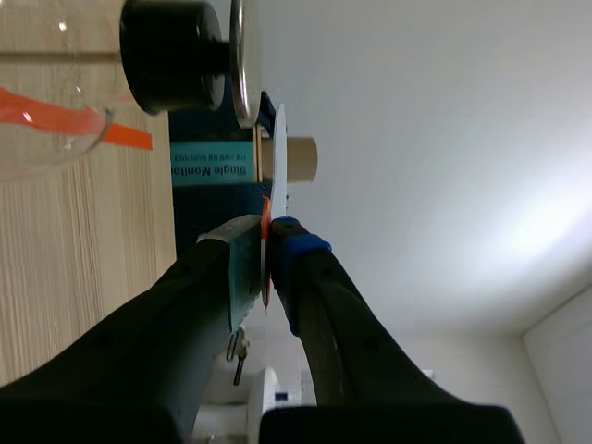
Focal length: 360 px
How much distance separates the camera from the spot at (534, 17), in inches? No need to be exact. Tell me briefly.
Along the camera's viewing axis, the spot at (534, 17) is 32 inches out.
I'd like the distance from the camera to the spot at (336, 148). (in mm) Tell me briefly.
In this image, the depth of the spot at (336, 148) is roughly 1120 millimeters.
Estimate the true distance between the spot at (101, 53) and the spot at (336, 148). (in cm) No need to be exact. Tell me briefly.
From the spot at (101, 53) to the spot at (336, 148) it is 103 centimeters.
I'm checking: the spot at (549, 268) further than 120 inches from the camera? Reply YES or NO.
NO
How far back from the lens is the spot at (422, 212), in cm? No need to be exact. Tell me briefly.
From where the picture was taken, the spot at (422, 212) is about 137 centimeters away.
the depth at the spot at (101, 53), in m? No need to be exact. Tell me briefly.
In this image, the depth of the spot at (101, 53) is roughly 0.12 meters.
